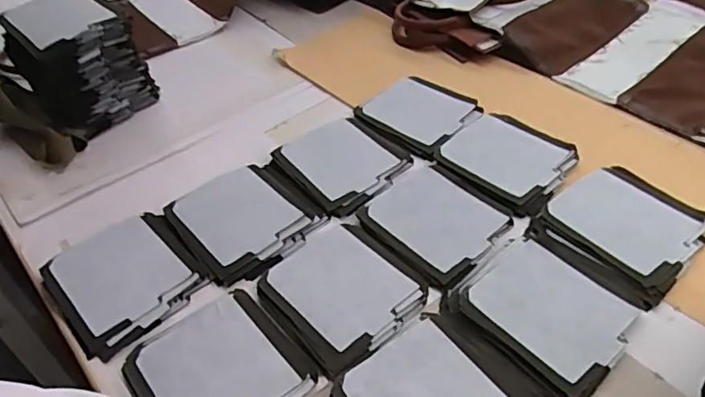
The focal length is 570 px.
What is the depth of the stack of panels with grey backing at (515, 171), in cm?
69.9
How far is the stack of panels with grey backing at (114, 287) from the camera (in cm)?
59.8
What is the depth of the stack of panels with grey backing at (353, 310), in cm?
57.2
